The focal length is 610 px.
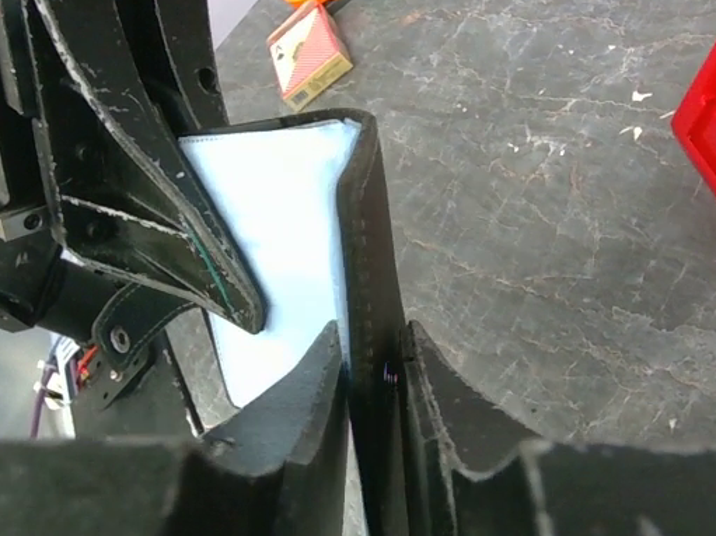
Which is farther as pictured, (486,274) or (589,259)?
(486,274)

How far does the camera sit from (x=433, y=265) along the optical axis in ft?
1.227

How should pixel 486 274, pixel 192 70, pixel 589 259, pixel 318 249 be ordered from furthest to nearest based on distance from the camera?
pixel 486 274 > pixel 589 259 > pixel 192 70 > pixel 318 249

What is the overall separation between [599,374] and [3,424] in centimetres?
58.6

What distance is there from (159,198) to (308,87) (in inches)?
14.10

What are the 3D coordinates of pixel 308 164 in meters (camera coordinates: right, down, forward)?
(-0.013, -0.028, 0.165)

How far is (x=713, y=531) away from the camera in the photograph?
0.100 feet

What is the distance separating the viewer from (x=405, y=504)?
12.1 centimetres

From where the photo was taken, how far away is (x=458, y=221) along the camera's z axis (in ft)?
1.234

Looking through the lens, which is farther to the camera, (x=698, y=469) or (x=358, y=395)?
(x=358, y=395)

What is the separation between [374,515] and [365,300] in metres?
0.045

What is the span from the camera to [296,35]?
0.560 metres

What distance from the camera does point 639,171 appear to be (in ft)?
1.036

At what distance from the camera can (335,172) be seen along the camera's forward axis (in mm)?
161

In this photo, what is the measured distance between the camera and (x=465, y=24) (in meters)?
0.455

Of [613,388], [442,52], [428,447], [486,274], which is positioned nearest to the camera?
[428,447]

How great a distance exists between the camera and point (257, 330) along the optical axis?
7.63 inches

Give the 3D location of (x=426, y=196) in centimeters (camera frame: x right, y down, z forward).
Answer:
(4.6, -4.8, 40.2)

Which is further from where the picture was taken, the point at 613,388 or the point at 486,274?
the point at 486,274

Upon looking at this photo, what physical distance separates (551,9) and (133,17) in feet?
1.025

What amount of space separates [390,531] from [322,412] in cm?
4.8

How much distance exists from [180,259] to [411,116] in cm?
28.4

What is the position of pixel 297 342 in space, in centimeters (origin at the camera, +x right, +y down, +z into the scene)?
(-1.9, 2.3, 19.1)
